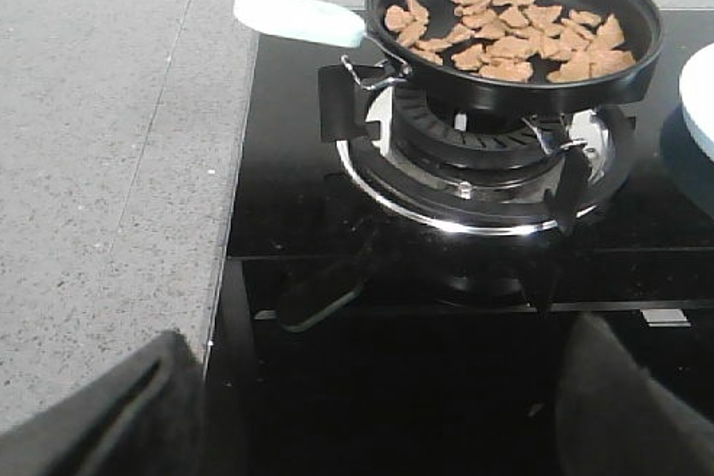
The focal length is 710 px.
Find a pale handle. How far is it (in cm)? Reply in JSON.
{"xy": [304, 19], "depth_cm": 32.8}
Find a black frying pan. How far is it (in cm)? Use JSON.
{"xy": [513, 21], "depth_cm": 41.3}
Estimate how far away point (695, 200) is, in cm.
41.9
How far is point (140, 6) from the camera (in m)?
0.57
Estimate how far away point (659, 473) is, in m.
0.09
